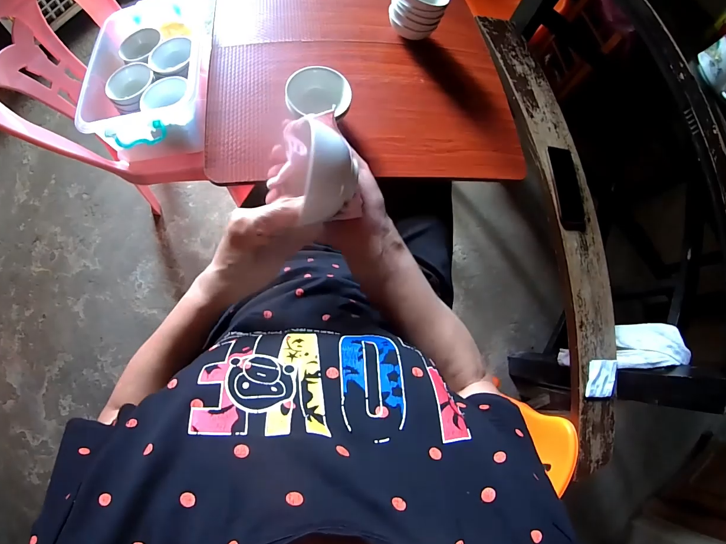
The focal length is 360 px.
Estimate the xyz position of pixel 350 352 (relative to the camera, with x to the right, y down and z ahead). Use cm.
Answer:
(-0.9, 6.4, 28.5)

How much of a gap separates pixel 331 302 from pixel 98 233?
3.289 feet

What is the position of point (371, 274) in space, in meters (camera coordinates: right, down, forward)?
(0.008, 0.003, 0.356)

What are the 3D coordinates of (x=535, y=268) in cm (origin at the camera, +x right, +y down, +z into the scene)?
(64.7, -0.5, 124.5)

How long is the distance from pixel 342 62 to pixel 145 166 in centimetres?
45.1

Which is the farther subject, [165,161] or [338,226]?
[165,161]

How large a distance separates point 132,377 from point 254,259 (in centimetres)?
19.9

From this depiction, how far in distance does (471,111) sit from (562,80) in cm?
118.8

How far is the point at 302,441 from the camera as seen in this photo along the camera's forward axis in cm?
21.2

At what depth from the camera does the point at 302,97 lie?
1.640 feet

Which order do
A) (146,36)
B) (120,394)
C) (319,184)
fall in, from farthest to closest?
(146,36) > (120,394) > (319,184)

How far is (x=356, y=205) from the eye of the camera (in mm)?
332

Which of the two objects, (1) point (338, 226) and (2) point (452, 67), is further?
(2) point (452, 67)

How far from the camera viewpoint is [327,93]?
0.51m

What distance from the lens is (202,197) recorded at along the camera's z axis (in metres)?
1.06

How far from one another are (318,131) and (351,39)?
1.537ft

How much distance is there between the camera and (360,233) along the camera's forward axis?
35.1 centimetres

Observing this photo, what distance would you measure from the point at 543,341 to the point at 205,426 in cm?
130.0

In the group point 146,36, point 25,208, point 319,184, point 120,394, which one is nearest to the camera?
point 319,184

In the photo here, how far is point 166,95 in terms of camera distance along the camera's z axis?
517mm

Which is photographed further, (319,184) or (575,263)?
(575,263)

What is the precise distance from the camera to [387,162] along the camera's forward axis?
584 mm

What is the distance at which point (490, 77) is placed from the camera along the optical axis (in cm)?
63.4
